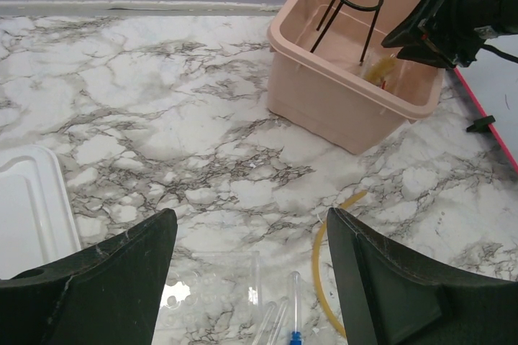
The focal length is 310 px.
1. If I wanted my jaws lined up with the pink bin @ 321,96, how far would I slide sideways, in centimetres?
7.7 cm right
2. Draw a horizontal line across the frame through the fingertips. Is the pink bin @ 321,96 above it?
yes
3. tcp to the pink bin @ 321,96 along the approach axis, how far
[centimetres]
24.9 cm
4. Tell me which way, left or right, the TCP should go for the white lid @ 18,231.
left
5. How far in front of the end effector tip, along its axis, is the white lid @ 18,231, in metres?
0.086 m
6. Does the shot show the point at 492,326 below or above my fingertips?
below
